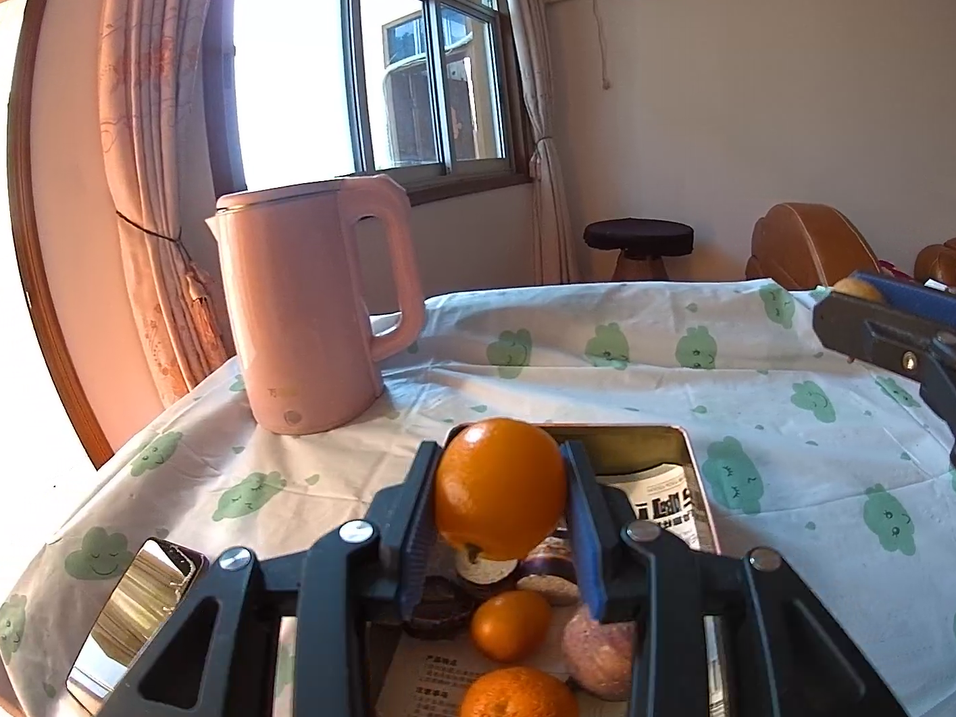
**Question:** Size comparison in the real world: which is bigger, the tall pink plastic jug or the orange at column 498, row 485?
**Answer:** the tall pink plastic jug

**Question:** In this photo, with respect to the tall pink plastic jug, does the orange at column 498, row 485 appear left or right?
**Answer:** right

**Question:** Thinking about the tall pink plastic jug, would the orange at column 498, row 485 need to go farther away from the camera or closer to the camera to end up in the same spot?
**Answer:** farther

**Question:** Ignoring horizontal offset, is the tall pink plastic jug down or up from the orange at column 498, row 485 in the frame?
**Answer:** up

